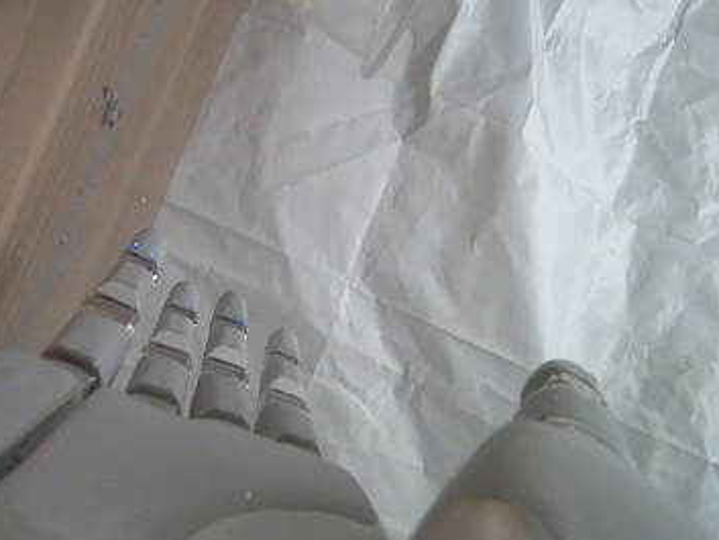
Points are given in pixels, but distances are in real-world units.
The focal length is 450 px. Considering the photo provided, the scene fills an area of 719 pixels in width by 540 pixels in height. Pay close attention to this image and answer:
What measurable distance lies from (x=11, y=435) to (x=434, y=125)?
607mm

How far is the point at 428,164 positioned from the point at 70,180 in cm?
45.4

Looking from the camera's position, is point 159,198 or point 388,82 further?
point 388,82

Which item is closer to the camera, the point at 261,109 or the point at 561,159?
the point at 261,109

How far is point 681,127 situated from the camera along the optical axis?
75.4cm

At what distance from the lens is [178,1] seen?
31.9 centimetres

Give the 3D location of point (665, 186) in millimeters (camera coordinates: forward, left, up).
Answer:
(738, -397, 98)

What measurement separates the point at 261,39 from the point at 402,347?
39.3cm

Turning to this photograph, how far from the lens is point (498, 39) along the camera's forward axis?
63.3 centimetres

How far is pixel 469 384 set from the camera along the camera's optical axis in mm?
605

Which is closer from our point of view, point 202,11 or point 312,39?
point 202,11

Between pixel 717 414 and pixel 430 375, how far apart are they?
0.39 metres

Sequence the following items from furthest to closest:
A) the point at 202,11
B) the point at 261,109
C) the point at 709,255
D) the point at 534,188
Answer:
the point at 709,255
the point at 534,188
the point at 261,109
the point at 202,11

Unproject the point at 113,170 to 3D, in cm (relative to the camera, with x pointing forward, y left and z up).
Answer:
(30.4, 17.8, 6.8)

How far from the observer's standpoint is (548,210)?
0.64 meters

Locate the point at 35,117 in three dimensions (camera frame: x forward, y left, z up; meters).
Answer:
(0.178, 0.141, 0.063)

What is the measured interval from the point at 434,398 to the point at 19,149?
530 mm

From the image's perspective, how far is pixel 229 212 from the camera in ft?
1.77

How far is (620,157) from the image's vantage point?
2.387 ft

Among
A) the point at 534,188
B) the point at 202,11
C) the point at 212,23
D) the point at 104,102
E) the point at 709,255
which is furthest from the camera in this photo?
the point at 709,255

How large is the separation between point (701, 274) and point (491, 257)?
311 mm

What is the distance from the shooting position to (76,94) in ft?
0.69

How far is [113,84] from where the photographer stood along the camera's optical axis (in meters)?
0.25
